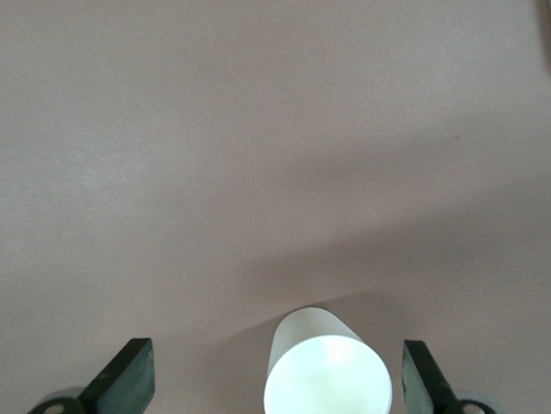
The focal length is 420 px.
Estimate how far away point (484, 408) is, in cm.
10.4
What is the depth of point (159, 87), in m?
0.302
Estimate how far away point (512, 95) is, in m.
0.335
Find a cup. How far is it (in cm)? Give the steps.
Location: (327, 396)
Endpoints: (267, 376), (392, 394)
Span in pixels = sqrt((392 - 267)^2 + (394 - 376)^2) = 126 px
True span: about 7.9 cm
Distance from the camera = focal length * true span / span in pixels = 420 * 7.9 / 126 = 26.3 cm
